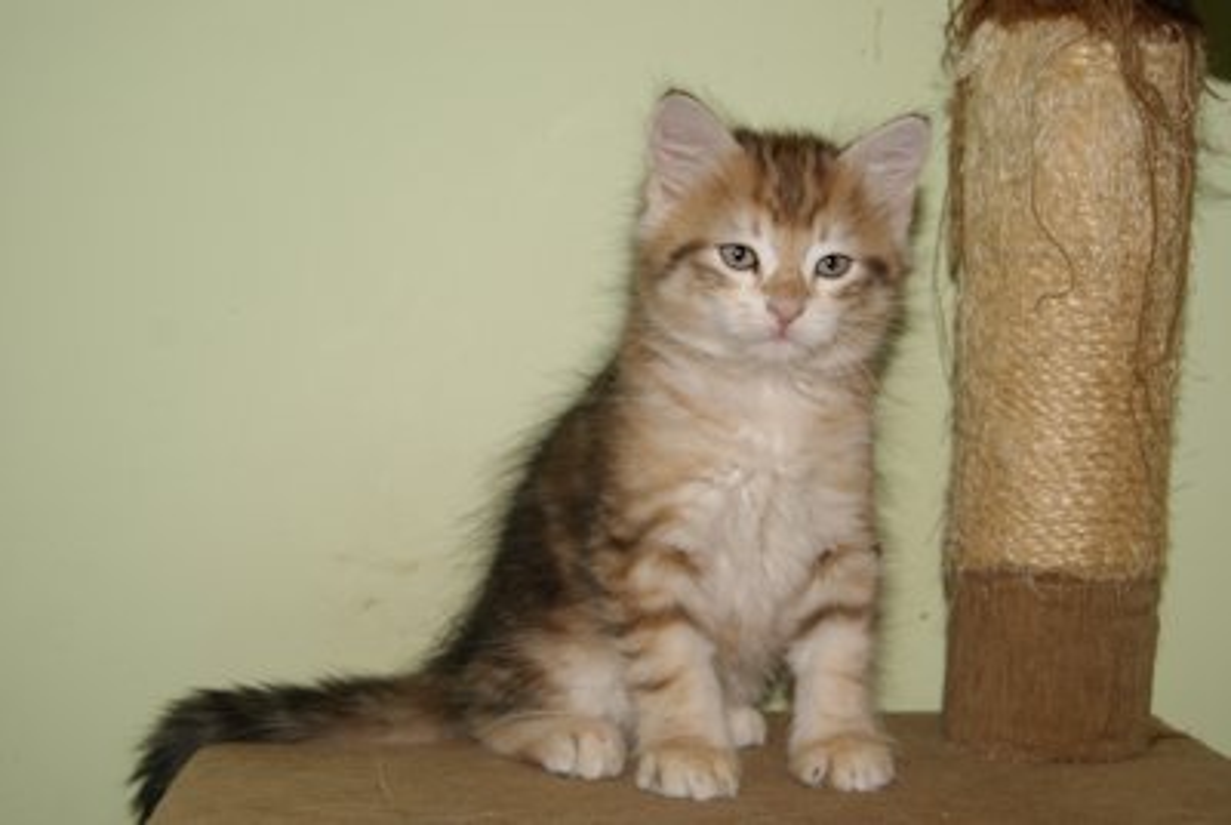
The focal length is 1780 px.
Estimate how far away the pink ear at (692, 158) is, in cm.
68.3
